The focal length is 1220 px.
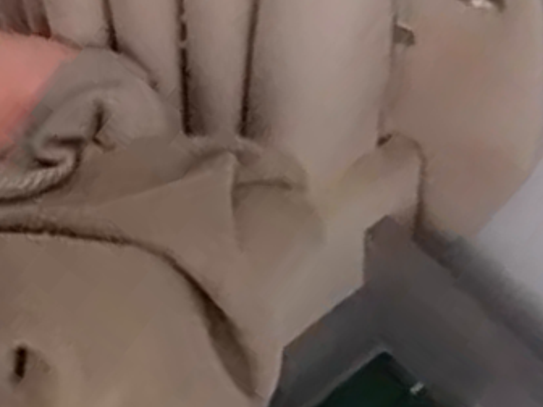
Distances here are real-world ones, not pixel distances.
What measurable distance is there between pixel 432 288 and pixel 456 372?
0.061m

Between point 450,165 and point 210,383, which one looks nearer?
point 210,383

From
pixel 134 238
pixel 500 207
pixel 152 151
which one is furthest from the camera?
pixel 500 207

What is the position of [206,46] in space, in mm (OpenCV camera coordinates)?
(-22, -54, 418)

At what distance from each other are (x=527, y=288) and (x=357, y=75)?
0.195 m

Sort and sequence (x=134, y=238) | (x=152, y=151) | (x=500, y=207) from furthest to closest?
1. (x=500, y=207)
2. (x=152, y=151)
3. (x=134, y=238)

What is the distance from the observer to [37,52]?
40.5 cm

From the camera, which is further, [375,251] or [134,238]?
[375,251]

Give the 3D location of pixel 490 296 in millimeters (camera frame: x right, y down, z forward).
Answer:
(116, 49, 642)

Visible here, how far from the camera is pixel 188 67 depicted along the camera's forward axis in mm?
430

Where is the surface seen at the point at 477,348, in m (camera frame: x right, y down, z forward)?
(0.112, 0.078, 0.656)

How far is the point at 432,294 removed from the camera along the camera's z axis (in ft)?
2.175

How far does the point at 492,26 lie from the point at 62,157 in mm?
172

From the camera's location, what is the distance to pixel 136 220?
1.150 feet

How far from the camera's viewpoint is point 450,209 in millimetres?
643

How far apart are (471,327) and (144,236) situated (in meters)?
0.341

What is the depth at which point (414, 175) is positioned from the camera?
64.7 cm

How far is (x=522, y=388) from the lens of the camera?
2.116ft

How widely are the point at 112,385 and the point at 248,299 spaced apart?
5.2 centimetres

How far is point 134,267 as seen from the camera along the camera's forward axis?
13.61 inches

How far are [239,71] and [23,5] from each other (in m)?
0.081

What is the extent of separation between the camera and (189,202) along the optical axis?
14.02 inches
